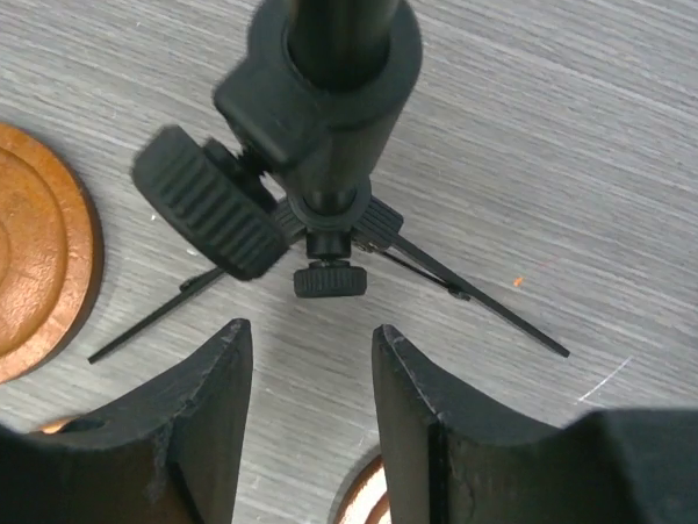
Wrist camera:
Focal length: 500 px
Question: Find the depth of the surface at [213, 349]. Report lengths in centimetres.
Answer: 11.8

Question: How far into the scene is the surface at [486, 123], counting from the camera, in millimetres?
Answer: 215

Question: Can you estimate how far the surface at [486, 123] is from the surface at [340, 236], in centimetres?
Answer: 10.6

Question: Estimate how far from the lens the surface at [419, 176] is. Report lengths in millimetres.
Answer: 212

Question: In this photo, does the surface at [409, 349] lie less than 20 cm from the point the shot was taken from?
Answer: Yes.

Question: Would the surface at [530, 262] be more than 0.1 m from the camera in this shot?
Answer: Yes.

